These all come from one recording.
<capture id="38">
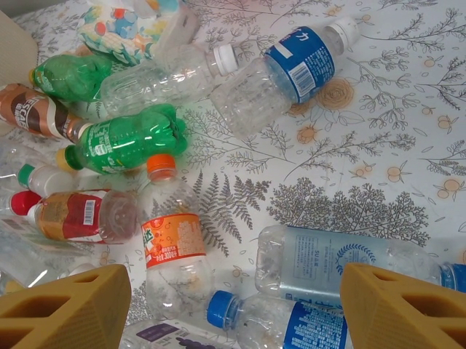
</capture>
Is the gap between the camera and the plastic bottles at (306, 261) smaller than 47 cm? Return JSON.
{"result": true}
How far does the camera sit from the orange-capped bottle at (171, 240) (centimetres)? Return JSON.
{"result_cm": 25.8}
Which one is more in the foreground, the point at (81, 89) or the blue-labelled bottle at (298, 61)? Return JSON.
{"result": "blue-labelled bottle at (298, 61)"}
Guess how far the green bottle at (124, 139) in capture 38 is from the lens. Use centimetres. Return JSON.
{"result_cm": 30.4}
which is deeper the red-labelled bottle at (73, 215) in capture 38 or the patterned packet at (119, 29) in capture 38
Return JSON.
{"result": "patterned packet"}
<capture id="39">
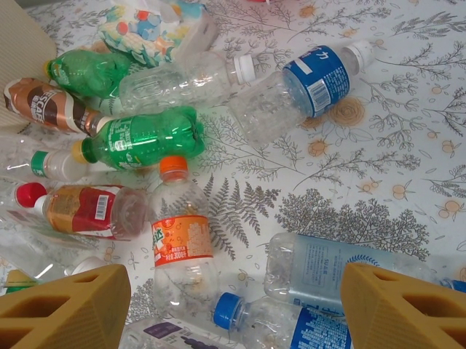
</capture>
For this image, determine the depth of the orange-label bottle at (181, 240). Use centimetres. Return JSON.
{"result_cm": 26.4}
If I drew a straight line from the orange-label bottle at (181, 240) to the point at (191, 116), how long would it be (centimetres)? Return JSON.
{"result_cm": 13.9}
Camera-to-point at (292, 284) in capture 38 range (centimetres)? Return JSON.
{"result_cm": 22.4}
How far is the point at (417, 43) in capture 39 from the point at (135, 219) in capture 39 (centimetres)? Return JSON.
{"result_cm": 38.5}
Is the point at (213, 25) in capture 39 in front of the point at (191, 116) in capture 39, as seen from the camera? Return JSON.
{"result": false}
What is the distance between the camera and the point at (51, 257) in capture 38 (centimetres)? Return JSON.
{"result_cm": 29.5}
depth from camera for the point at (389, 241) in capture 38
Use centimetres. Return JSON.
{"result_cm": 21.4}
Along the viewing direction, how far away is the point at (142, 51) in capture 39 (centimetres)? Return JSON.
{"result_cm": 37.4}
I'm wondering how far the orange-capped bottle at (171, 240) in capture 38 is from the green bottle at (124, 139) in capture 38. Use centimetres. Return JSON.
{"result_cm": 12.3}
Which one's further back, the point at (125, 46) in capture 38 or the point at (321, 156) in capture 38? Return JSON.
{"result": "point at (125, 46) in capture 38"}
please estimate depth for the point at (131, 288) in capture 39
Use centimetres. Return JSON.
{"result_cm": 32.0}
